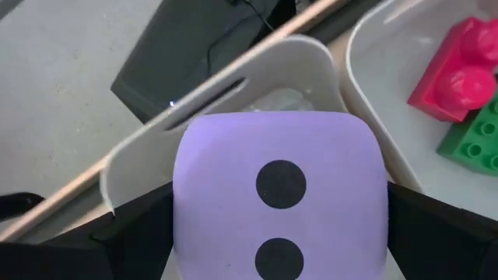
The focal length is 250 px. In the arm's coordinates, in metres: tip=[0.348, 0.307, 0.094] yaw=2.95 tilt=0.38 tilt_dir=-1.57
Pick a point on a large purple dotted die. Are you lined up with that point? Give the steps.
Large purple dotted die: pixel (281, 194)
Going straight down, the gripper lands at: (274, 186)
Gap right in the image ≈ 0.003 m
Gap up in the image ≈ 0.002 m
Image right, in the arm's axes = (cos(yaw), sin(yaw)) = (cos(2.95), sin(2.95)) = (-0.982, 0.190)
Image up, in the arm's axes = (-sin(yaw), cos(yaw)) = (-0.190, -0.982)
Move = gap right × image right + gap up × image up = 0.003 × (-0.982, 0.190) + 0.002 × (-0.190, -0.982) = (-0.003, -0.001) m
Target = tip + move = (0.348, 0.307) + (-0.003, -0.001) = (0.345, 0.306) m
Distance to move = √((-0.003)² + (-0.001)²) = 0.003 m
Lined up (within 0.02 m)? 0.003 < 0.02, so yes
